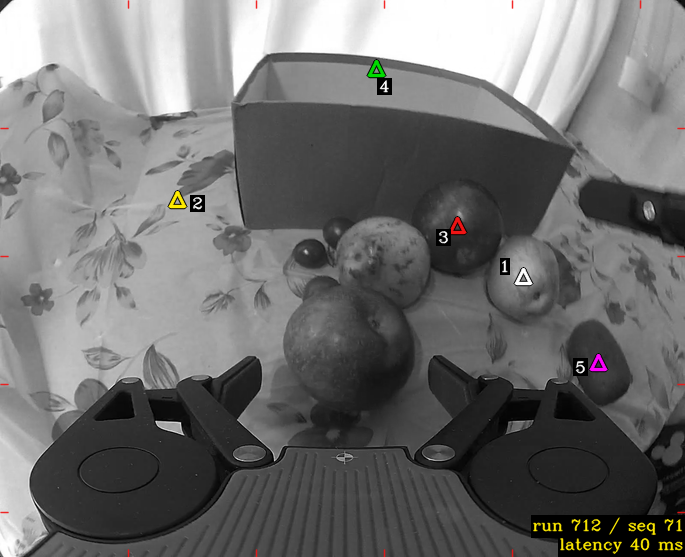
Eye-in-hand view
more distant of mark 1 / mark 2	Mark 2.
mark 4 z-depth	0.33 m.
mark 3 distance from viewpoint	0.21 m.
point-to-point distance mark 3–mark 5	0.15 m.
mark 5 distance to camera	0.17 m.
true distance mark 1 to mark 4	0.31 m.
